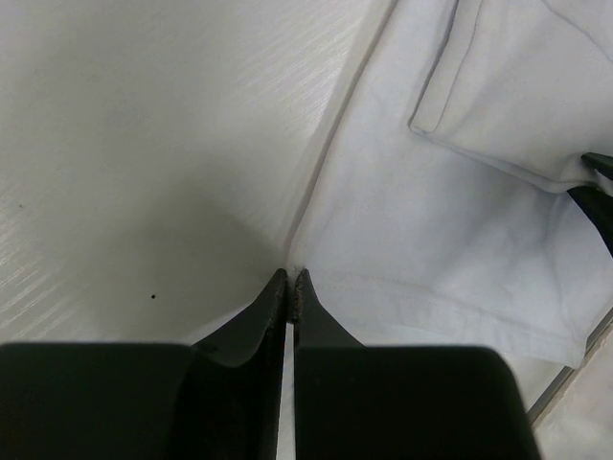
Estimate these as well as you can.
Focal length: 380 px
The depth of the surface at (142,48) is 0.103 meters.
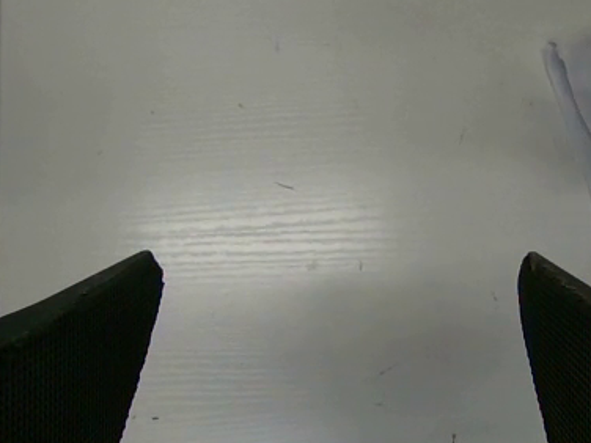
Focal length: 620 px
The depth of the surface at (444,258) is 0.375 meters.
